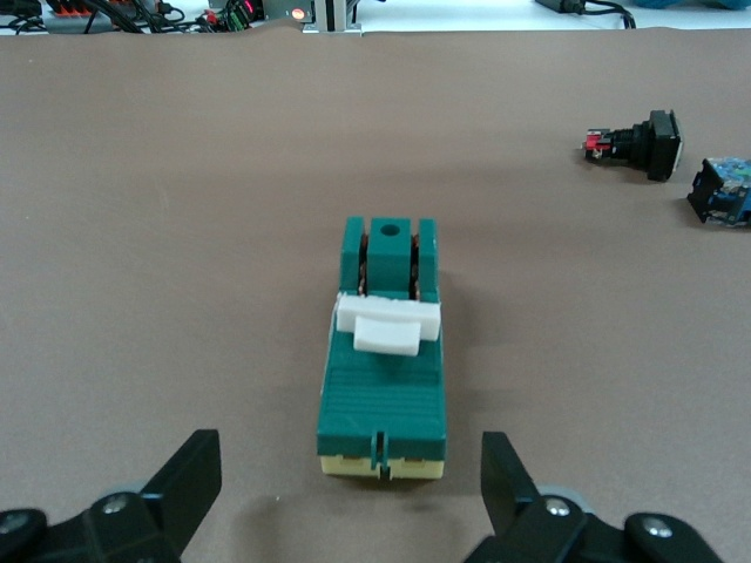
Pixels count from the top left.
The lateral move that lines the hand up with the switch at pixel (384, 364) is 1.2 cm to the right.
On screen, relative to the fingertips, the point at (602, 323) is higher.
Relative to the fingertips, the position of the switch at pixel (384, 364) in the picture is higher.
